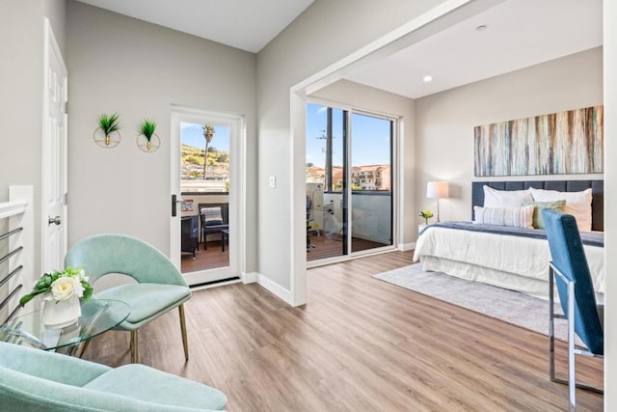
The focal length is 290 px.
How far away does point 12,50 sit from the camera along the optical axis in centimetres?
162

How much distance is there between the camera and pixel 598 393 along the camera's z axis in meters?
1.63

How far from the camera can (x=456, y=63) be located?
402 cm

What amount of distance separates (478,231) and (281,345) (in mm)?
2642

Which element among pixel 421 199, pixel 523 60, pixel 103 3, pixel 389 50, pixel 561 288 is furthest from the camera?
pixel 421 199

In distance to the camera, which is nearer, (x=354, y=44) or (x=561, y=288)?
(x=561, y=288)

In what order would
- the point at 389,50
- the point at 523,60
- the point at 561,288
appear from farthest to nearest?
the point at 523,60, the point at 389,50, the point at 561,288

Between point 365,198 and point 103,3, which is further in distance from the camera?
point 365,198

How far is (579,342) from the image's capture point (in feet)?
7.36

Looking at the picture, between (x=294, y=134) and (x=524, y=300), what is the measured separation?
2.84m

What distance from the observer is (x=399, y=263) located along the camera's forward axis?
4.41 m

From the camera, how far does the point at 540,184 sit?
409cm

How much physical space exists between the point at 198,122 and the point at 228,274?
1870 millimetres

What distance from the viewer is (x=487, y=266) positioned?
328 centimetres

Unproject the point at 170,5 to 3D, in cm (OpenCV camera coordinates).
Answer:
(-128, -186, 271)

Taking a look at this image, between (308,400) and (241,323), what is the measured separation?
1.08 meters

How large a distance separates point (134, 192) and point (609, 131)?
135 inches

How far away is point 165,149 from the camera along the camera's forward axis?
3111 mm

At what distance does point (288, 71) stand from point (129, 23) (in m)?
1.63

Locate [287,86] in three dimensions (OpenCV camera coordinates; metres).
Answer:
(-0.22, -1.25, 3.04)

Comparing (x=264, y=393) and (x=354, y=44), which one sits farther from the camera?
(x=354, y=44)

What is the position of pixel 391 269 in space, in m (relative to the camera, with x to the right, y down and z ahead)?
(1.17, 0.90, 4.11)

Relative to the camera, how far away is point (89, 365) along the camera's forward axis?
3.36 ft
